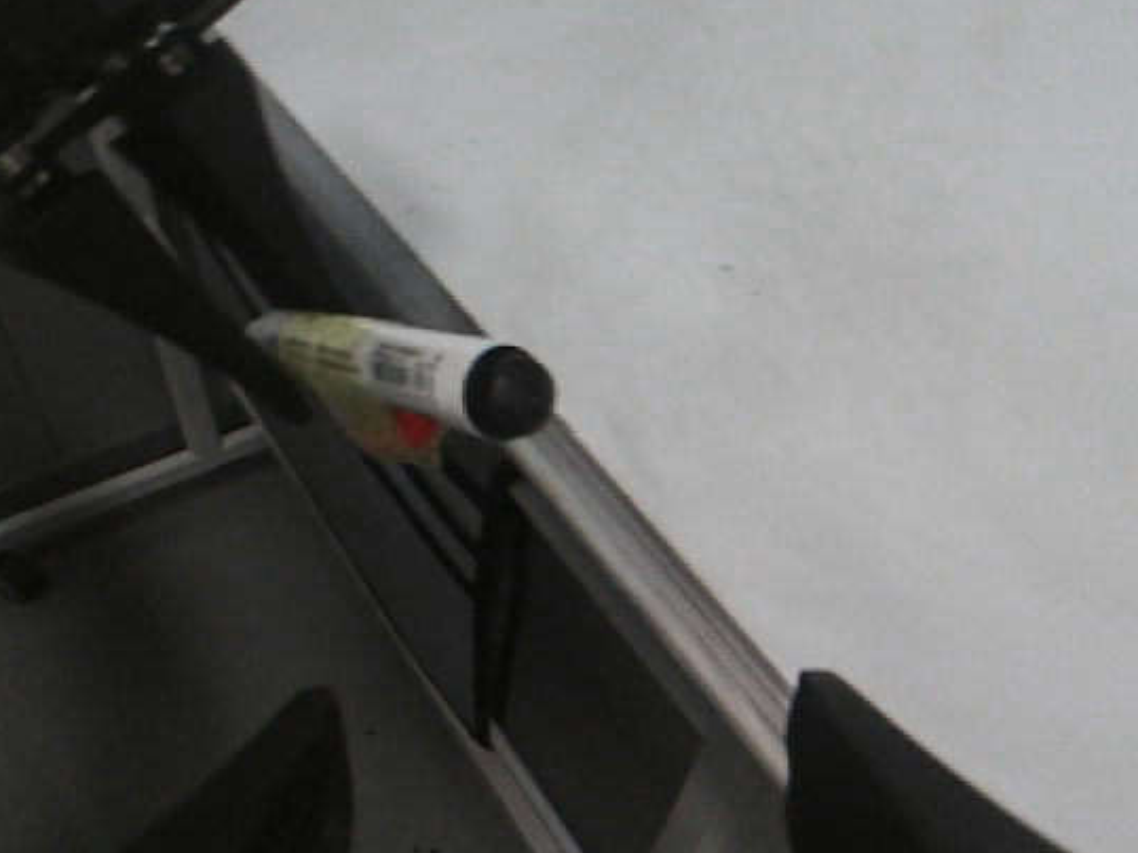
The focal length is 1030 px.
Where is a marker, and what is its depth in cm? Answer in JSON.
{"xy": [484, 387], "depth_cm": 16.1}
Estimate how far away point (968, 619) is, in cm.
24.1
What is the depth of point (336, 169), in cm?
37.5
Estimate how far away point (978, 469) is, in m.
0.244
